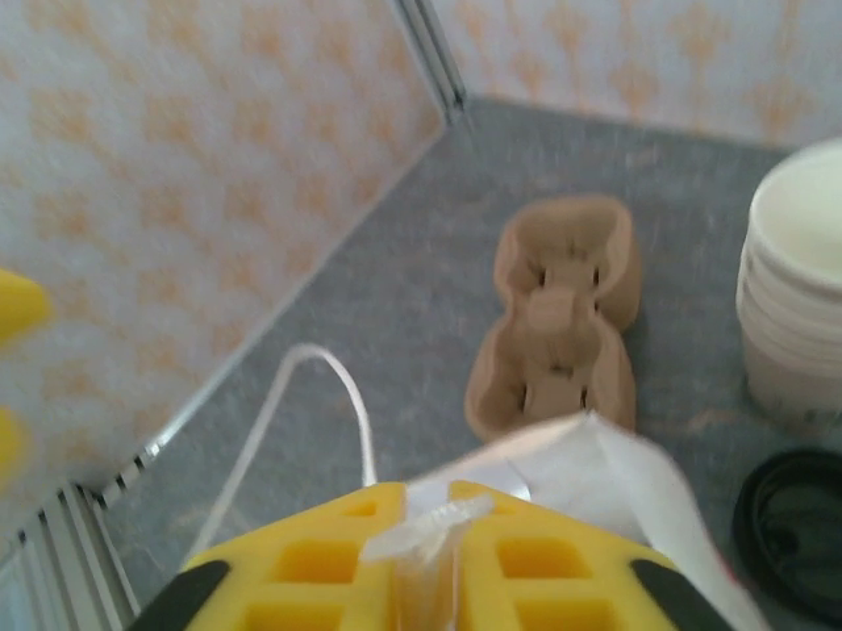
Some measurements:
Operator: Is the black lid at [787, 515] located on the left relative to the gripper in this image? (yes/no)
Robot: no
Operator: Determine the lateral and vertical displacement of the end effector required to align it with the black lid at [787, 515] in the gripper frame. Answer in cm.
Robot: right by 20.2 and down by 15.5
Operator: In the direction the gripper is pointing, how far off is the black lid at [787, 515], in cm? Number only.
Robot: 13.8
